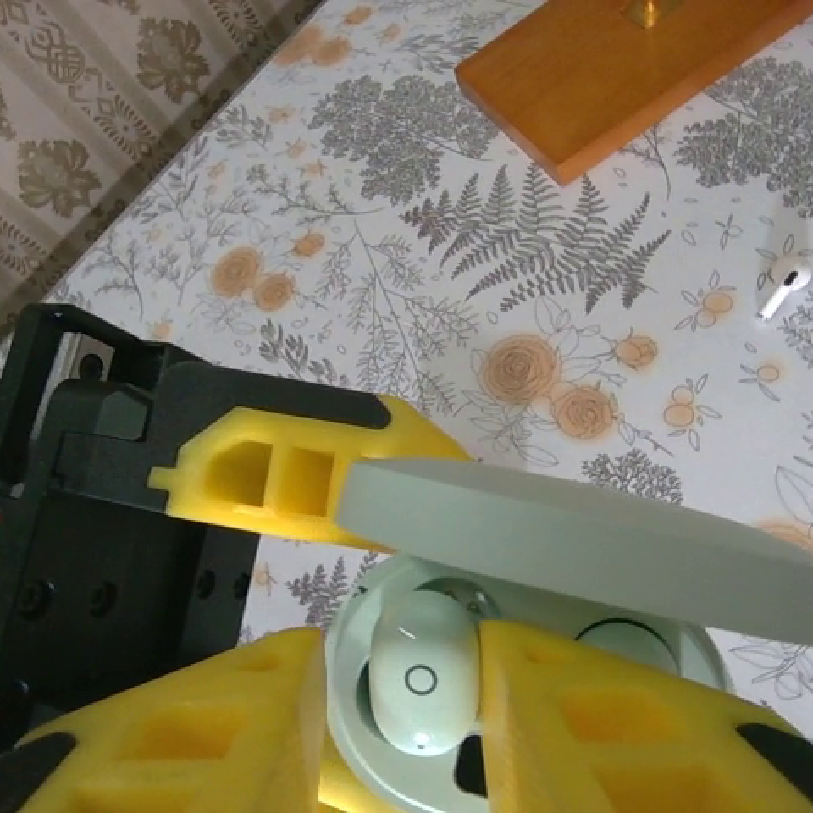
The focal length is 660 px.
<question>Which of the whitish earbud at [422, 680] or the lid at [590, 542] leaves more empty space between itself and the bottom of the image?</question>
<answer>the lid</answer>
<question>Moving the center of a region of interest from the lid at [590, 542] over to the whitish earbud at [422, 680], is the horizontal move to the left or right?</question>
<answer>left</answer>
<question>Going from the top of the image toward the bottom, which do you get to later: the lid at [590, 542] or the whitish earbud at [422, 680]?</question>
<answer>the whitish earbud</answer>
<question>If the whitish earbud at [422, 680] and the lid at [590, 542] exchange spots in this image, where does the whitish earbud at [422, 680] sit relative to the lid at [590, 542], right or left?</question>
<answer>right</answer>
